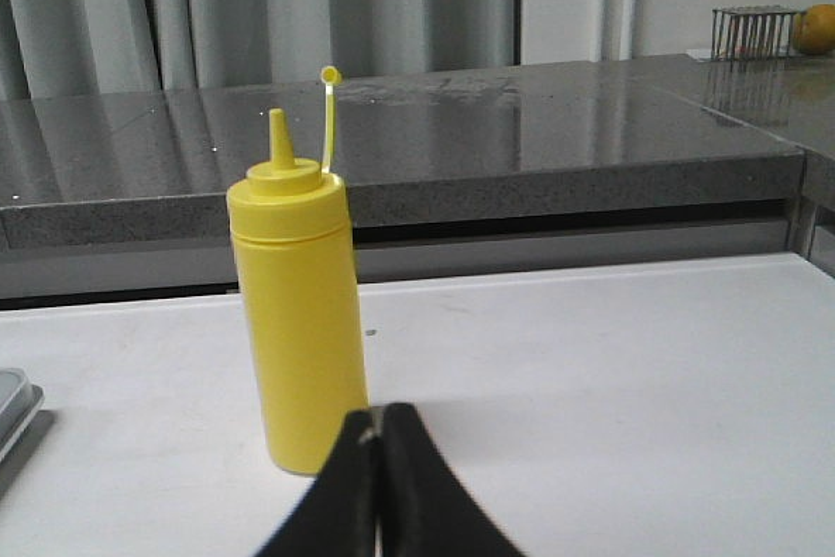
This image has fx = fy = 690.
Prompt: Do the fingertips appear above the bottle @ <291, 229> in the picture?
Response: no

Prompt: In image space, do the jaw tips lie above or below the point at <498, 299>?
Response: below

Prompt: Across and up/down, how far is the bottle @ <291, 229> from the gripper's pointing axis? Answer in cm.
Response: 4.7 left; 2.8 down

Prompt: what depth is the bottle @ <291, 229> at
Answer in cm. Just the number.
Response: 33.4

